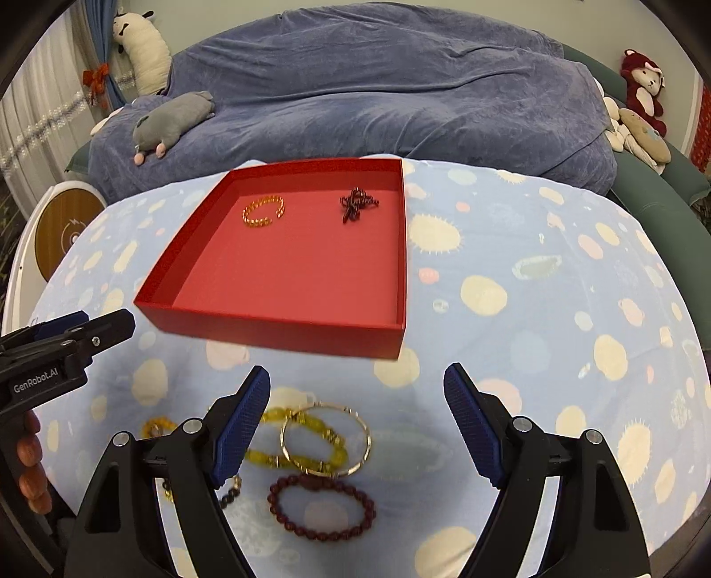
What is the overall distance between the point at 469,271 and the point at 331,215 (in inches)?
6.76

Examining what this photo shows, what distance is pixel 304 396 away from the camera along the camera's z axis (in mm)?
192

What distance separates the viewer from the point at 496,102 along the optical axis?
0.741 metres

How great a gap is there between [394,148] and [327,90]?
0.511m

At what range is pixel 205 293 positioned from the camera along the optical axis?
0.258 metres

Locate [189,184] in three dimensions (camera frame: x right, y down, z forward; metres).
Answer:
(-0.329, -0.224, 0.435)

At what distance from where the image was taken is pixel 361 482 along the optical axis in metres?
0.153

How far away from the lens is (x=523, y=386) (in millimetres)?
181

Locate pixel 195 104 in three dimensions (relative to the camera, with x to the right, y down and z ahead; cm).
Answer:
(-71.1, -85.3, 82.6)

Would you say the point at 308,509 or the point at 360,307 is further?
the point at 360,307

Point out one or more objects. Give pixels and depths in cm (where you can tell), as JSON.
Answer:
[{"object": "dark red bead bracelet", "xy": [322, 507]}, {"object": "patterned bench", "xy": [533, 311], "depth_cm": 22.1}, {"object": "red tray", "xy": [285, 329], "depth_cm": 18.3}, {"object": "gold hoop", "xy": [325, 439]}, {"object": "gold bracelet", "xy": [263, 211]}]

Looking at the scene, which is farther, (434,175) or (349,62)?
(349,62)

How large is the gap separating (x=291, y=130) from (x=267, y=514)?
90.4 cm

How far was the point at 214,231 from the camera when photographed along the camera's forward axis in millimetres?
319

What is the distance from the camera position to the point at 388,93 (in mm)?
856

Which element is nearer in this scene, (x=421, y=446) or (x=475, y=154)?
(x=421, y=446)

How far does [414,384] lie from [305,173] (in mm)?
290

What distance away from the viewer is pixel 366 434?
0.173 meters
